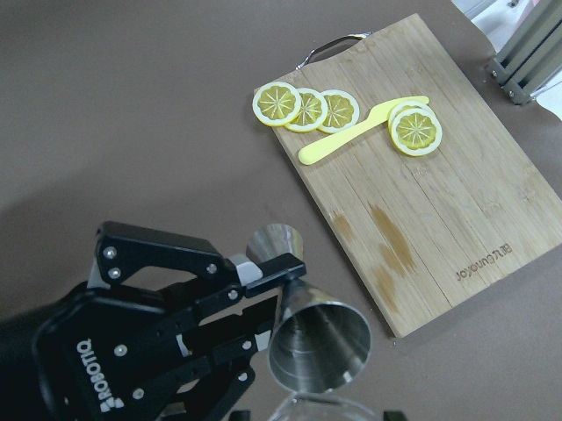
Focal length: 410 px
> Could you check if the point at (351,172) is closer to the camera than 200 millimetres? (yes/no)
no
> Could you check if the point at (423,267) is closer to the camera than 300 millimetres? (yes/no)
no
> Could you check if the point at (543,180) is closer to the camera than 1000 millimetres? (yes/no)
yes
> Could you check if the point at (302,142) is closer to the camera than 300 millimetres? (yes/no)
no
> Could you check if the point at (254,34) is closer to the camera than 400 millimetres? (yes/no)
no
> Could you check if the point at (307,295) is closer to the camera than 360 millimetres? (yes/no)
yes
